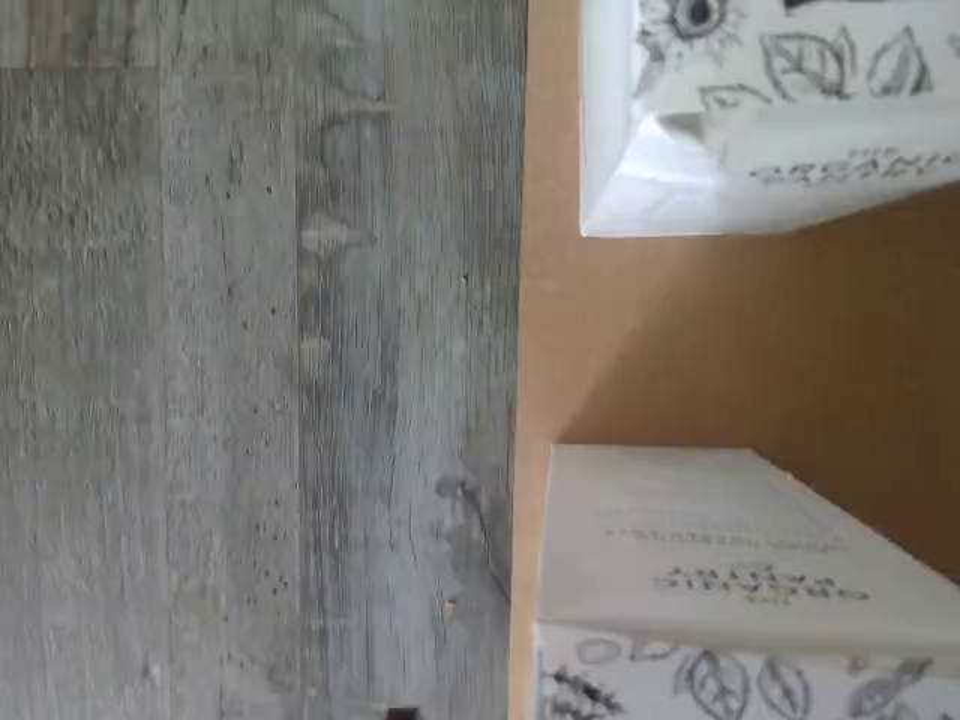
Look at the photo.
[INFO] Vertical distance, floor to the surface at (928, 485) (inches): 3.1
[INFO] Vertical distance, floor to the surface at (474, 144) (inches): 0.0
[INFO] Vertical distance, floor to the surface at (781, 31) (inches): 10.1
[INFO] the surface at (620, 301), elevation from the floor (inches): 2.8
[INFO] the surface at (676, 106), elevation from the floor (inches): 10.0
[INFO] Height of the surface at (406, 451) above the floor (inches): 0.0
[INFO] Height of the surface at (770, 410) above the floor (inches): 3.0
